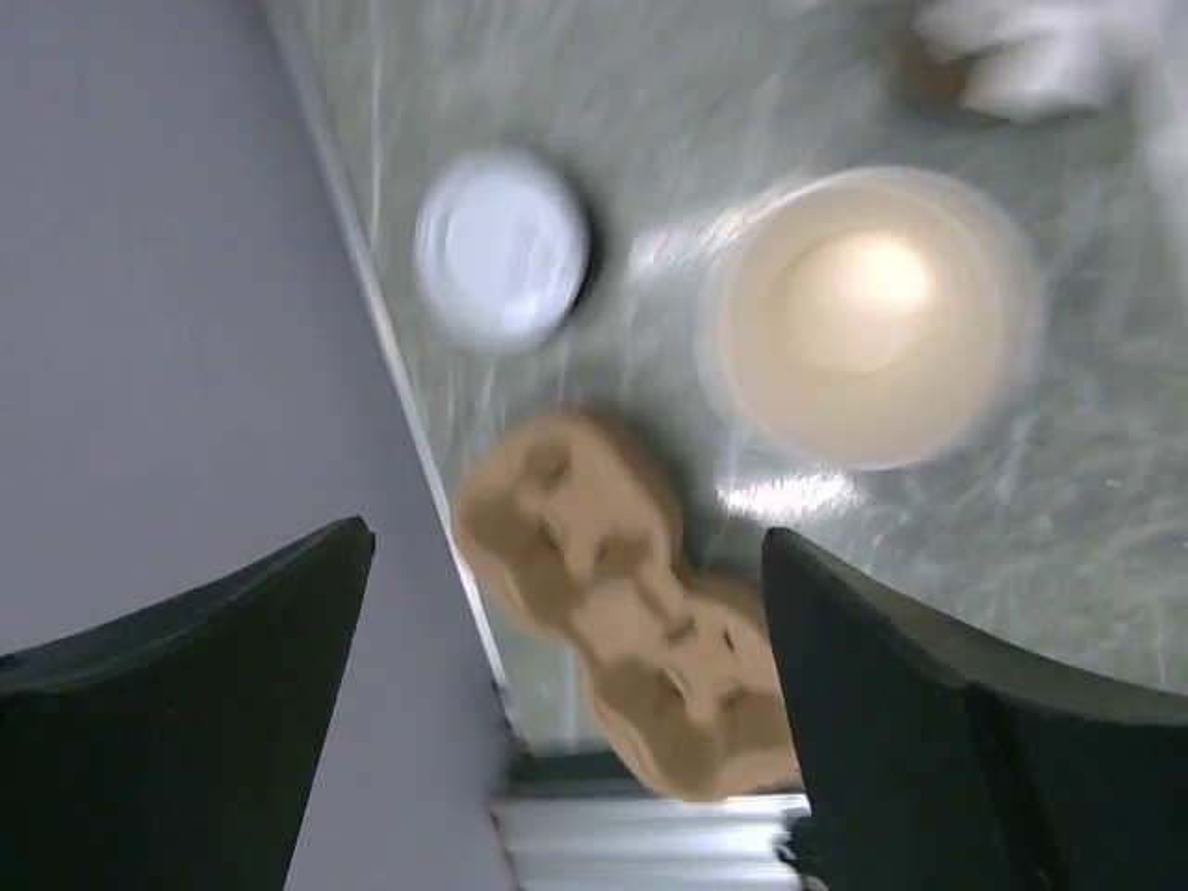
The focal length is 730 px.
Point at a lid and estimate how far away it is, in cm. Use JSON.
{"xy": [502, 227], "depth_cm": 38.3}
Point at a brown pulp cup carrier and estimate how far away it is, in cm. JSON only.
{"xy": [567, 518], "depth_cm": 40.7}
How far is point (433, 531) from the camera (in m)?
0.499
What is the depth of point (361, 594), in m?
0.147
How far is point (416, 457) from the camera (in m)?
0.500
